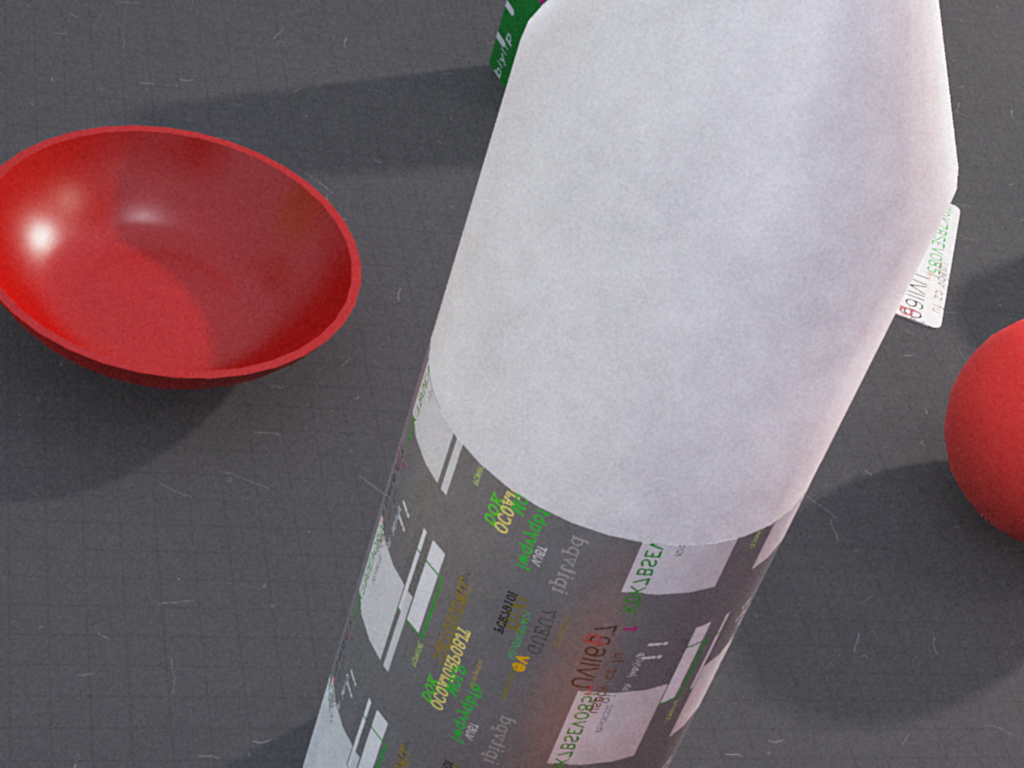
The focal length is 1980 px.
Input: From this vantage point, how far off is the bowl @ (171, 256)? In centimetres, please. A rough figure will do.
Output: 66 cm.
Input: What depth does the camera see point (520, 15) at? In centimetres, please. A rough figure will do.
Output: 77 cm.
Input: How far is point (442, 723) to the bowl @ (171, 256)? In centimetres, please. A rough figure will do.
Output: 26 cm.
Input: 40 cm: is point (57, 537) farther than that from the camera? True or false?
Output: True.
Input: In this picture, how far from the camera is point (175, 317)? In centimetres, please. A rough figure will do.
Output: 64 cm.
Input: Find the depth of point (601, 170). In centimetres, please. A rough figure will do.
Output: 35 cm.
